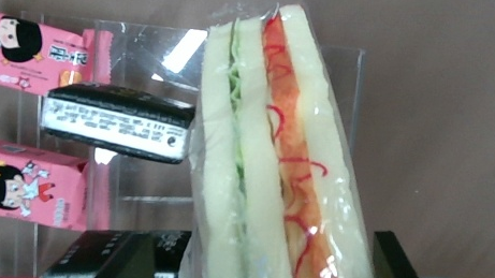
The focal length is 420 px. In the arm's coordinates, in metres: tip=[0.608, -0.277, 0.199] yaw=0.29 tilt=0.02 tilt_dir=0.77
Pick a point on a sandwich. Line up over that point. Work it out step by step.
Sandwich: pixel (272, 194)
Going straight down, the gripper lands at: (266, 239)
Error right in the picture ≈ 0.003 m
Error up in the picture ≈ 0.021 m
Picture right, in the arm's axes = (cos(yaw), sin(yaw)) = (cos(0.29), sin(0.29)) = (0.958, 0.286)
Picture up, in the arm's axes = (-sin(yaw), cos(yaw)) = (-0.286, 0.958)
Move = error right · picture right + error up · picture up = 0.003 · (0.958, 0.286) + 0.021 · (-0.286, 0.958) = (-0.003, 0.021) m
Goal = tip + move = (0.608, -0.277) + (-0.003, 0.021) = (0.605, -0.256) m
Distance to move = √((-0.003)² + 0.021²) = 0.021 m
Lined up before the move (within 0.02 m)? 0.021 ≥ 0.02, so no
